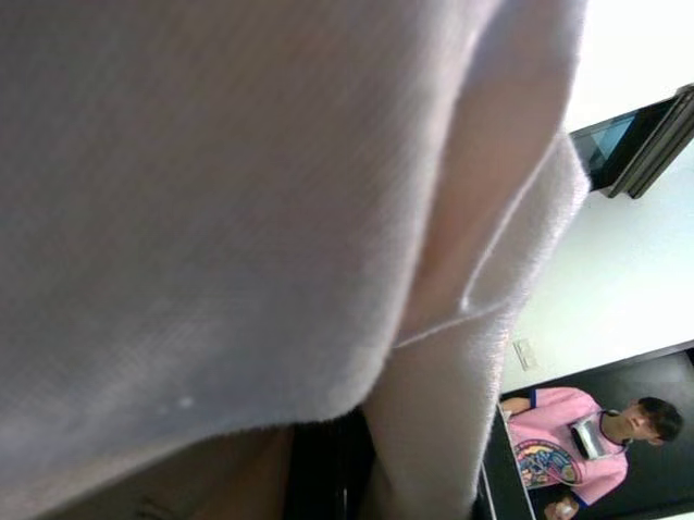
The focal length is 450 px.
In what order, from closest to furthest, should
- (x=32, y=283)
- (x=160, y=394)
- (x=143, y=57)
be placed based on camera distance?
(x=143, y=57)
(x=160, y=394)
(x=32, y=283)

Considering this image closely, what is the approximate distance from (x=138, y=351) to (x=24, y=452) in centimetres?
4.0

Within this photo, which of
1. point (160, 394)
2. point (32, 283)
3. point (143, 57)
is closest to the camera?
point (143, 57)

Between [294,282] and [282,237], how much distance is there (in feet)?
0.08

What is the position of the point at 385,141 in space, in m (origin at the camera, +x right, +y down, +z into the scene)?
(0.007, -0.021, 0.077)

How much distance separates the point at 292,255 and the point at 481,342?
46mm

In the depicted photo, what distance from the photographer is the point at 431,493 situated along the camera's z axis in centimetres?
6.7

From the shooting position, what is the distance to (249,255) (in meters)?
0.07

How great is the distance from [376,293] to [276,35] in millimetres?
61

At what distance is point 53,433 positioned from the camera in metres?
0.07

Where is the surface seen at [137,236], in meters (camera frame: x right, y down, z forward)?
(-0.042, -0.005, 0.089)

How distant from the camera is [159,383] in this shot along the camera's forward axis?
7.4 cm

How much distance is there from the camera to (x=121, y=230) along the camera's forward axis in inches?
3.36

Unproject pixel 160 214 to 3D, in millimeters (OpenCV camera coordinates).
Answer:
(-30, -7, 71)

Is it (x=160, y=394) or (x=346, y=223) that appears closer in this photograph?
(x=160, y=394)

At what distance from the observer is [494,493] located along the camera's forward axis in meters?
0.07

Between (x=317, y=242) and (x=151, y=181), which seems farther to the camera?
(x=317, y=242)

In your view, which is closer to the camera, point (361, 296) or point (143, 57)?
point (143, 57)

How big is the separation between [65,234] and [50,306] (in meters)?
0.02

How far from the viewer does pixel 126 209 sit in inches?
2.92

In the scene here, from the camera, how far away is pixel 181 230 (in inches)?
2.75

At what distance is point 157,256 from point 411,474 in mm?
66

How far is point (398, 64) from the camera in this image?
0.213 feet
